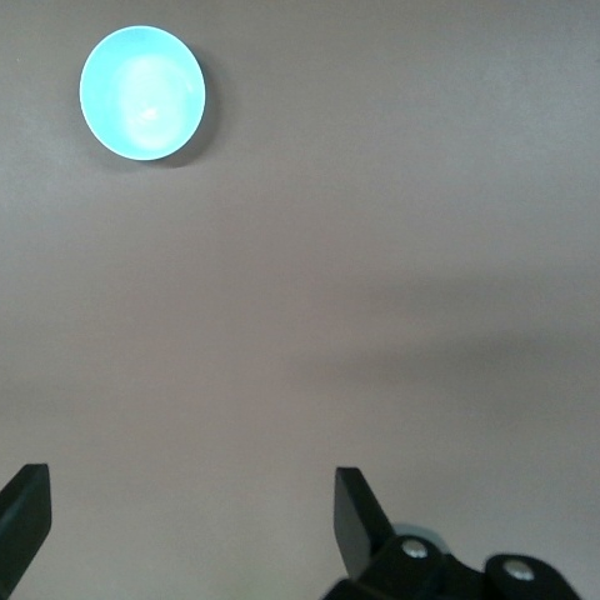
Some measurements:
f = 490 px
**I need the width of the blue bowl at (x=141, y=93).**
Around 12.0 cm.

